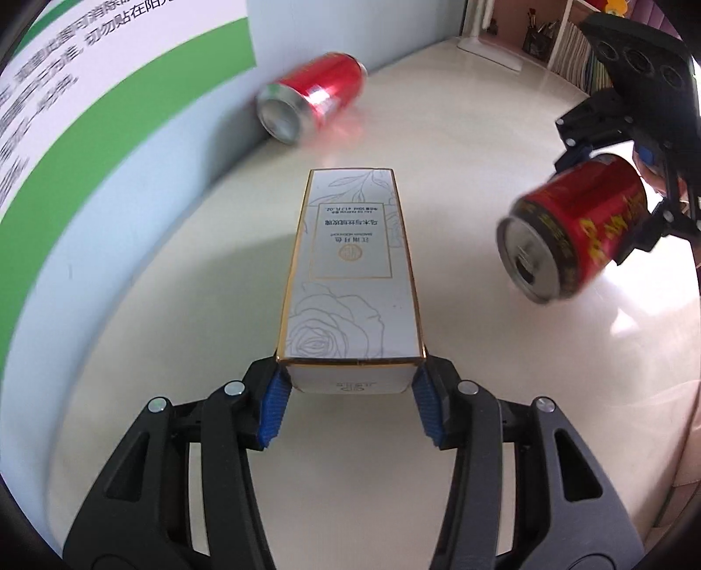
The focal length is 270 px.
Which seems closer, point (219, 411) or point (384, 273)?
point (219, 411)

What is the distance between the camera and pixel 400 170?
21.5 centimetres

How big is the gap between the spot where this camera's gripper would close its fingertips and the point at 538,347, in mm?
127

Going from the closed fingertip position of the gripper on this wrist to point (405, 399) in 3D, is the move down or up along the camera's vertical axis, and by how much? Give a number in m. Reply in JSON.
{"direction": "down", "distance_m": 0.029}

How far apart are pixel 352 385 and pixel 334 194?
0.09 m

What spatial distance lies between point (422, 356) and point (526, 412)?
4.0 centimetres

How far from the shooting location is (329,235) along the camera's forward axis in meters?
0.11

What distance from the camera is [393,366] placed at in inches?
3.15

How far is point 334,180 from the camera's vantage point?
5.02 inches

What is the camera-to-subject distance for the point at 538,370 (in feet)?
0.45

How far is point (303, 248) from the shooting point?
10.6 cm

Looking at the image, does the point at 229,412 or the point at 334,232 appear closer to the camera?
the point at 229,412

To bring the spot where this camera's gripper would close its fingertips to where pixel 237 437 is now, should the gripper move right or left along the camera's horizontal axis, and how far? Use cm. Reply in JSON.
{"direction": "left", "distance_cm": 2.8}

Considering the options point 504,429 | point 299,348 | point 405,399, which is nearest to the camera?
point 504,429

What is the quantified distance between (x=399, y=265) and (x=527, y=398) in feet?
0.41

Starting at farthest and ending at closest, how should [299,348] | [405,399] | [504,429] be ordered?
[405,399]
[299,348]
[504,429]

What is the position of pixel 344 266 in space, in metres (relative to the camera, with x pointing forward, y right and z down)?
(0.100, -0.003, -0.006)

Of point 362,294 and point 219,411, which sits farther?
point 362,294

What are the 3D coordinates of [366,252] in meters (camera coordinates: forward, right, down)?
(0.103, 0.006, -0.011)

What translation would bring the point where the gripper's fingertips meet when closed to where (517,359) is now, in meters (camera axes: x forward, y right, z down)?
(0.011, 0.105, 0.014)

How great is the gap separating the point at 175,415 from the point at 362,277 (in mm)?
81

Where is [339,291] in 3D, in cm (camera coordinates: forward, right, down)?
(9.4, -0.4, 0.3)

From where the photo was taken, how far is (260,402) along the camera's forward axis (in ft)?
0.23

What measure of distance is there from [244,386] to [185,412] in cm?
2.3

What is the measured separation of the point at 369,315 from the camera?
0.09m

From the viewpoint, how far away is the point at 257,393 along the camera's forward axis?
2.84 inches

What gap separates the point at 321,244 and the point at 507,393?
0.14 metres
